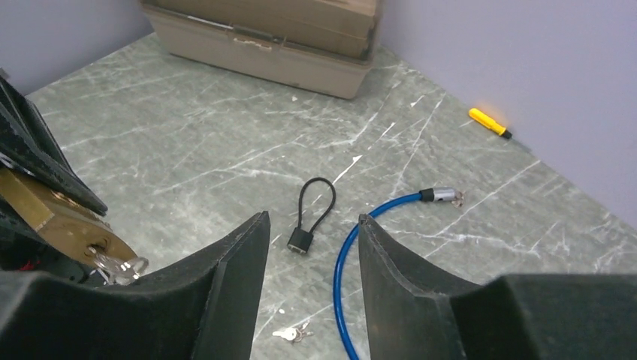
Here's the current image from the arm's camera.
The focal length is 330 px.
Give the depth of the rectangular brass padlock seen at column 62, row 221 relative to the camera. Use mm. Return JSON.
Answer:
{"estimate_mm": 128}
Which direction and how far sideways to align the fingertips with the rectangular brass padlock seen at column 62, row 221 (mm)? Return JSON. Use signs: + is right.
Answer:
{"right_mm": -98}
